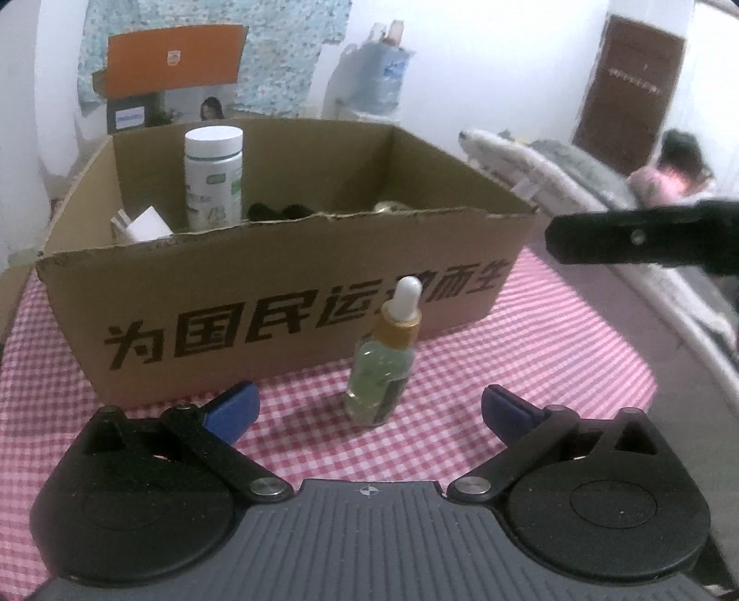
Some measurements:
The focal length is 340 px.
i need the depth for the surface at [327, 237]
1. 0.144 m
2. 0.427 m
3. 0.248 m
1.

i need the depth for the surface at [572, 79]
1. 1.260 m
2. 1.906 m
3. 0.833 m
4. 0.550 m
2.

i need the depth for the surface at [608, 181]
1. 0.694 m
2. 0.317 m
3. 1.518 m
1.

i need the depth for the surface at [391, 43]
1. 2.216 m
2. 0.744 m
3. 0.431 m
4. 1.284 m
4.

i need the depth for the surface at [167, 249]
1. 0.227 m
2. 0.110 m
2.

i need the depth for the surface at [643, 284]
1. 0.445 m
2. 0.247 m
1.

